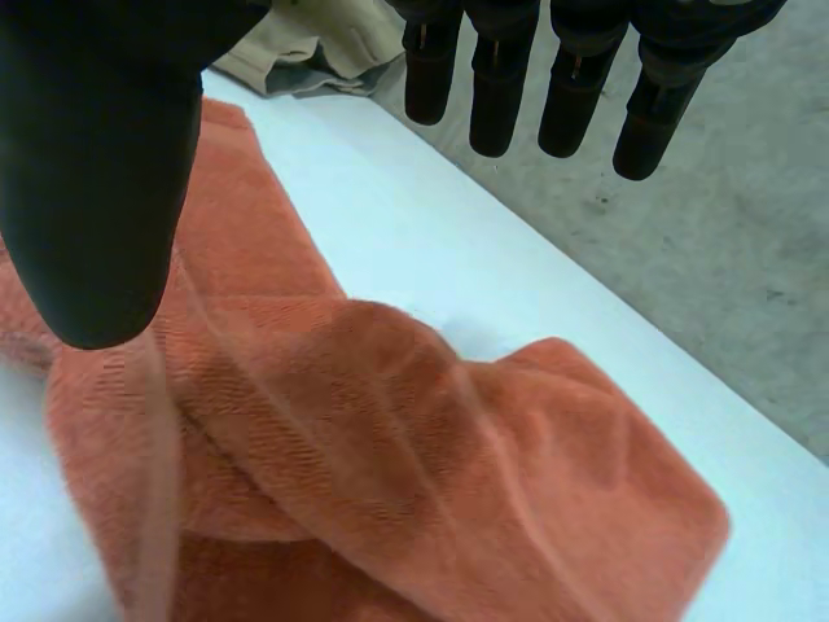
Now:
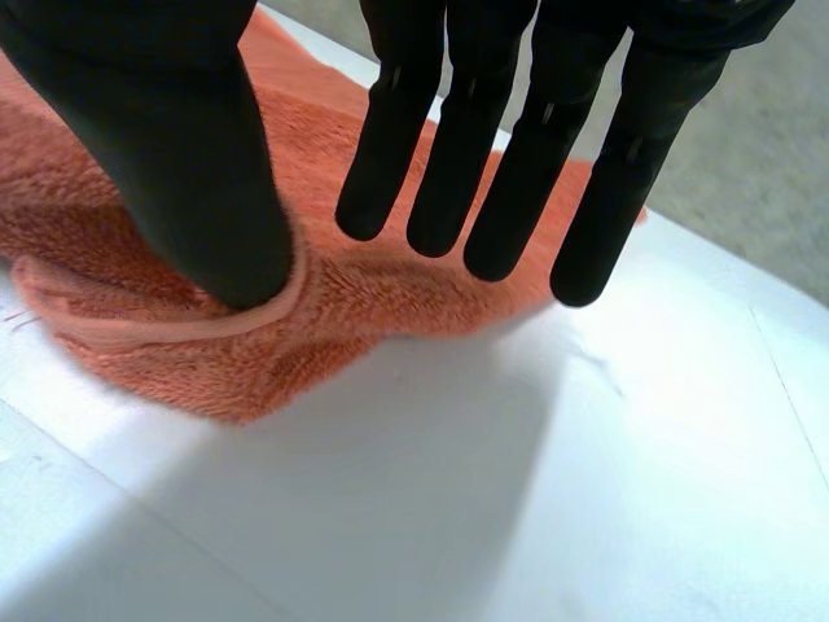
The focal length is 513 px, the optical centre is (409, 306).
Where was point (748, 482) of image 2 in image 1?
out of view
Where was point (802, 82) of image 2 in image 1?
out of view
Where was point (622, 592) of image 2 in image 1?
out of view
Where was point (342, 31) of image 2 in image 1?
[467, 160]
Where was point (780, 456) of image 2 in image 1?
out of view
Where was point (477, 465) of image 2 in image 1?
out of view
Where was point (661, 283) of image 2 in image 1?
[726, 477]
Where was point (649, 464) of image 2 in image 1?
out of view
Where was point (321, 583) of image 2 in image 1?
out of view
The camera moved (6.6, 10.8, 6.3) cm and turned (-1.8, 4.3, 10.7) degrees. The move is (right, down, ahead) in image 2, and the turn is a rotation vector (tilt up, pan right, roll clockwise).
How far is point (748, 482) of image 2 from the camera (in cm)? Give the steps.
In image 1: out of view, so can't triangulate
Estimated depth ≈ 29.8 cm
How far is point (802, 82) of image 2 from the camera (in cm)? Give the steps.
In image 1: out of view, so can't triangulate
Estimated depth ≈ 45.5 cm
